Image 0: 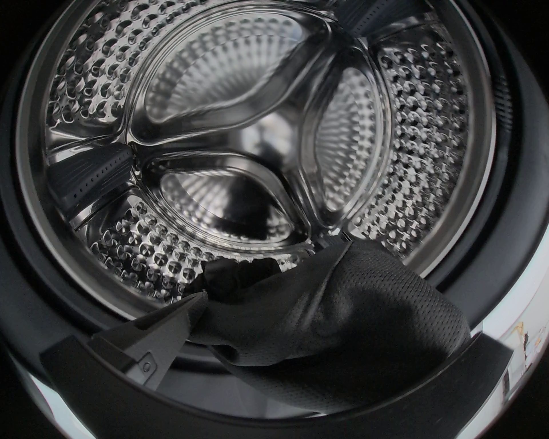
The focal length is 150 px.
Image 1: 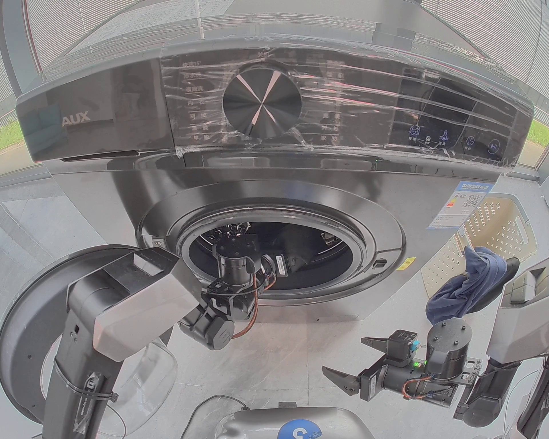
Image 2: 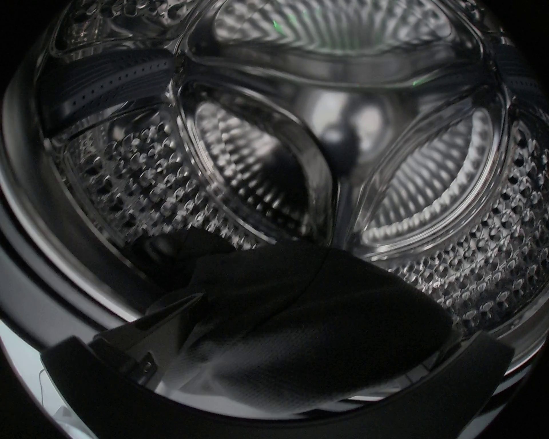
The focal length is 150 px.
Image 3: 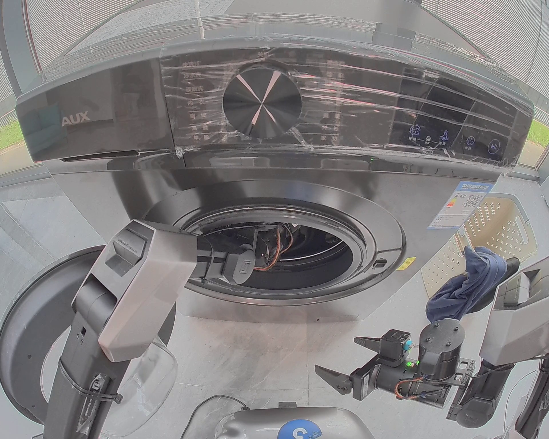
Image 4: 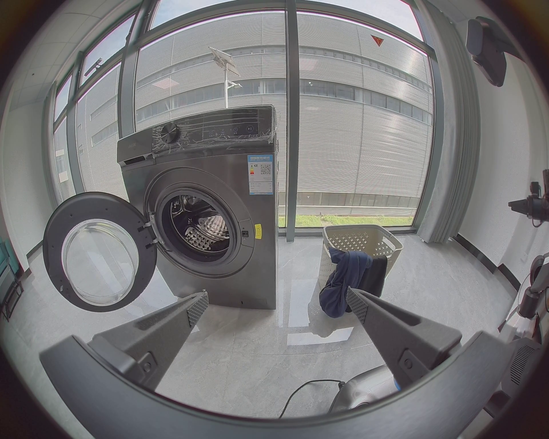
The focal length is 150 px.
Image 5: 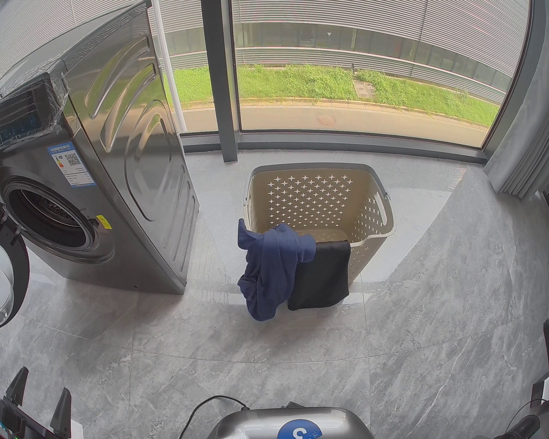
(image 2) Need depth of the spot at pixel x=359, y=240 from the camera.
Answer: 233 mm.
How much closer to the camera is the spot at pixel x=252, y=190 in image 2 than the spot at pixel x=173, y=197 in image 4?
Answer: 178 mm.
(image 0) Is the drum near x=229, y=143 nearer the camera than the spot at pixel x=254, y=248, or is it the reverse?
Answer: The drum near x=229, y=143.
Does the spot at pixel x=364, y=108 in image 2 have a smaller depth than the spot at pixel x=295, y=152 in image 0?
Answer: Yep.
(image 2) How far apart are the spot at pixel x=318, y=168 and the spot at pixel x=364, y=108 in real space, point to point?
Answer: 81 mm.
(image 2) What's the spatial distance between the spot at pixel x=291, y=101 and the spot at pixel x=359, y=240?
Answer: 229 mm.
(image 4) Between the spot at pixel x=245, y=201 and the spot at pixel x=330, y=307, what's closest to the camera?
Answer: The spot at pixel x=245, y=201.
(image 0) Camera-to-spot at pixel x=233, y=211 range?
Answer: 295 mm.
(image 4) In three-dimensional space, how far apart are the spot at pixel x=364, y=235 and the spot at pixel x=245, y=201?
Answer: 725 mm.
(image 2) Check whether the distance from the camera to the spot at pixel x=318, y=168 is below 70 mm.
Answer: Nope.
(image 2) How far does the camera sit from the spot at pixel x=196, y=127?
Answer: 196 mm.
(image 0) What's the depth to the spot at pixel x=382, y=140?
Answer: 235 mm.
